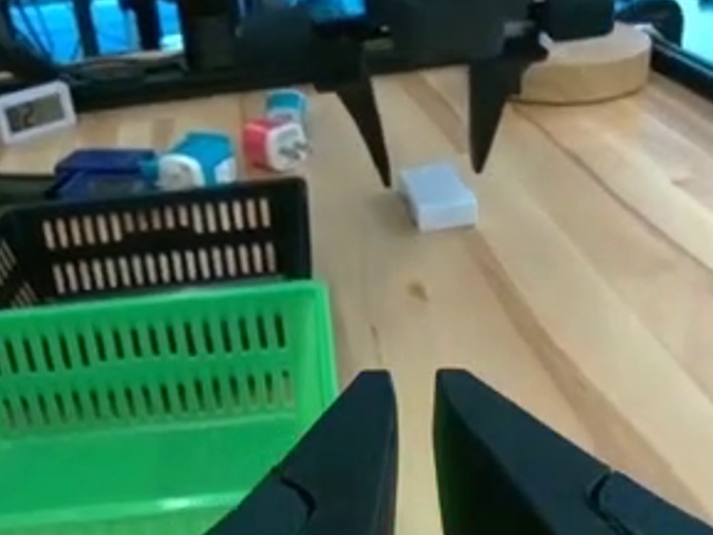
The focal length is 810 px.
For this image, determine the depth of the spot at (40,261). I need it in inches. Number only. 16.1
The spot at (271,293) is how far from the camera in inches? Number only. 12.1
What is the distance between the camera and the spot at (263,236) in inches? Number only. 16.2
